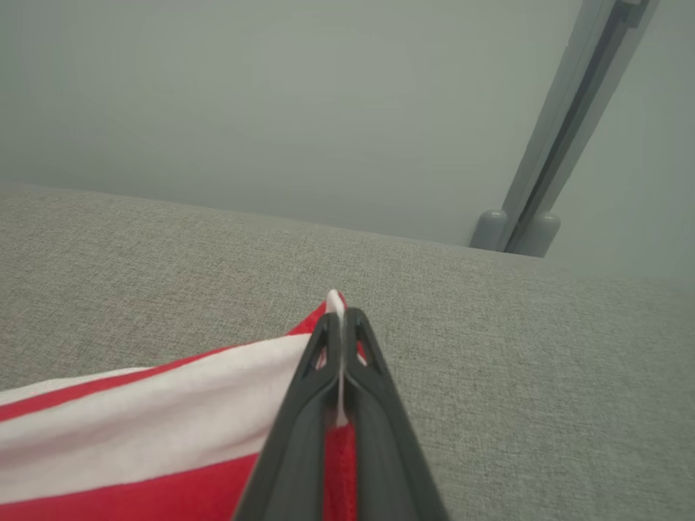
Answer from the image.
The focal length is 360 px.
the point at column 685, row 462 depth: 0.14 m.
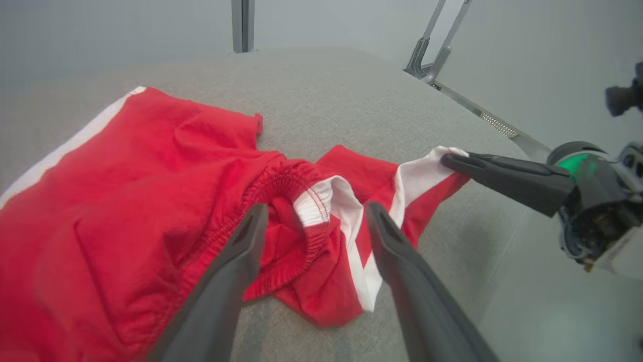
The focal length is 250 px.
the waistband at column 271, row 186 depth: 0.16 m.
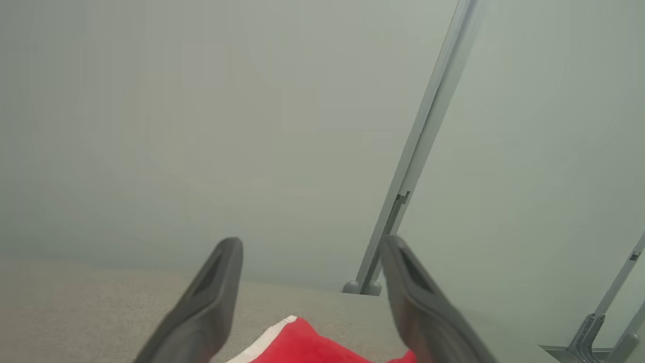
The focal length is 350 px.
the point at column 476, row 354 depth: 0.06 m.
